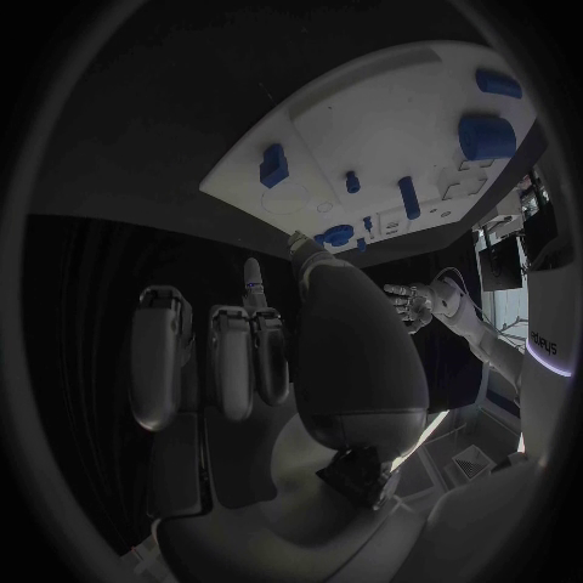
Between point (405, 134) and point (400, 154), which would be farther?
point (400, 154)

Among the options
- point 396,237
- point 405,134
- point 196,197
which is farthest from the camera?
point 396,237

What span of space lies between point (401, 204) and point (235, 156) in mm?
257

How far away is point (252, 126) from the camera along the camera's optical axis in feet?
0.34

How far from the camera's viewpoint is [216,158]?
125 millimetres

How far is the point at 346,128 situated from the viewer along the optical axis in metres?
0.09

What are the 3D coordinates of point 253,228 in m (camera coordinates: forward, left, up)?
(0.269, 0.059, 0.086)

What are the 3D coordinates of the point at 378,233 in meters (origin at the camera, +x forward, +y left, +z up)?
(0.339, -0.214, 0.109)

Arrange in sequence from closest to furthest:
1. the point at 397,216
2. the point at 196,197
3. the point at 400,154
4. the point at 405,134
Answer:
the point at 405,134 < the point at 400,154 < the point at 196,197 < the point at 397,216

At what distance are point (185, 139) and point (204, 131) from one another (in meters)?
0.02

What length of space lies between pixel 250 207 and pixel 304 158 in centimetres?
9.2

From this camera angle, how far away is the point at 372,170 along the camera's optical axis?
0.436 feet

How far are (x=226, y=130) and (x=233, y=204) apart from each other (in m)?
0.09

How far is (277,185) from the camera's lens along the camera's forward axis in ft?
0.55

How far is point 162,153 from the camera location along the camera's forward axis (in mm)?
98

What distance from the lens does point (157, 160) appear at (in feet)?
0.34

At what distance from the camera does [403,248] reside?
494mm

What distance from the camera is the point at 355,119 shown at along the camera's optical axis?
0.08 m

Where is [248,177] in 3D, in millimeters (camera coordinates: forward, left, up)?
(149, 40, 94)

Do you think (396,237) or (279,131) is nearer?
(279,131)

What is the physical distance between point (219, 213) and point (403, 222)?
0.34 meters

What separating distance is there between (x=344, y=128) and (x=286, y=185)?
0.295ft
